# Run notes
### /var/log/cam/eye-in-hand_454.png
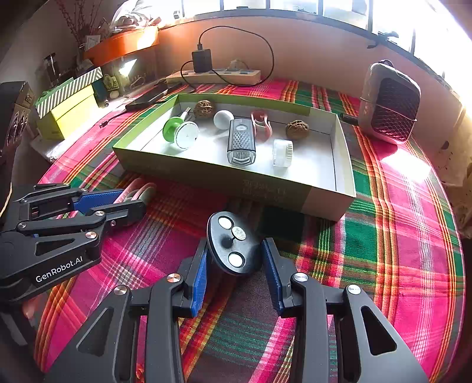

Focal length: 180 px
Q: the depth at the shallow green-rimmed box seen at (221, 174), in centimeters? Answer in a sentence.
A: Along the camera's viewing axis, the shallow green-rimmed box seen at (221, 174) is 14.1 cm out.
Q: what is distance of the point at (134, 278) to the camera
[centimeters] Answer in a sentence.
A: The distance between the lens and the point at (134, 278) is 11.6 cm.
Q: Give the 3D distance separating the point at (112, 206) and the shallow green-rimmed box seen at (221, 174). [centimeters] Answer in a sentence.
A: Measured point to point, the point at (112, 206) and the shallow green-rimmed box seen at (221, 174) are 9.0 cm apart.
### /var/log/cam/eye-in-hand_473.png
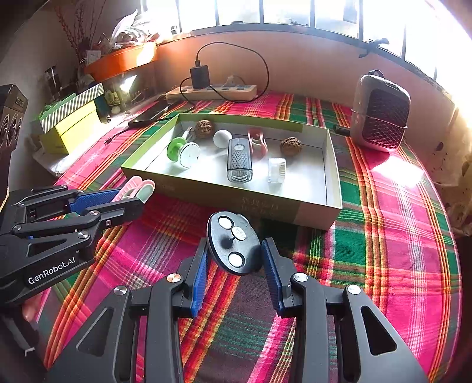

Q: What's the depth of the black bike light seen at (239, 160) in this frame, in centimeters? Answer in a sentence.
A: The black bike light seen at (239, 160) sits 19.6 cm from the camera.
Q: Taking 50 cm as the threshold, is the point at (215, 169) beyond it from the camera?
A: nope
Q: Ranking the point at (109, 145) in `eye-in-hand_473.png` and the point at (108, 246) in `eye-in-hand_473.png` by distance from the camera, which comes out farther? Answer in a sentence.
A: Of the point at (109, 145) in `eye-in-hand_473.png` and the point at (108, 246) in `eye-in-hand_473.png`, the more distant from the viewpoint is the point at (109, 145) in `eye-in-hand_473.png`.
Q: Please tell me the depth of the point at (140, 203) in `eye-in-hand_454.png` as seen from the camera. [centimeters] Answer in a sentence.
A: Looking through the camera, the point at (140, 203) in `eye-in-hand_454.png` is about 13.7 cm away.
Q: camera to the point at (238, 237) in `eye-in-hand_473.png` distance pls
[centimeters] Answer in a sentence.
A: From where the picture was taken, the point at (238, 237) in `eye-in-hand_473.png` is about 11.6 cm away.
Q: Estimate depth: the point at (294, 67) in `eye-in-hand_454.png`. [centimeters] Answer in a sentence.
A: The camera's distance to the point at (294, 67) in `eye-in-hand_454.png` comes out to 38.8 cm.
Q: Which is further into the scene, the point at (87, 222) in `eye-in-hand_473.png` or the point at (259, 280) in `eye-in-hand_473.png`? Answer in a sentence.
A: For the point at (87, 222) in `eye-in-hand_473.png` versus the point at (259, 280) in `eye-in-hand_473.png`, the deeper object is the point at (259, 280) in `eye-in-hand_473.png`.
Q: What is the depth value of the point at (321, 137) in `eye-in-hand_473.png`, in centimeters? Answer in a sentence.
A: The depth of the point at (321, 137) in `eye-in-hand_473.png` is 23.2 cm.
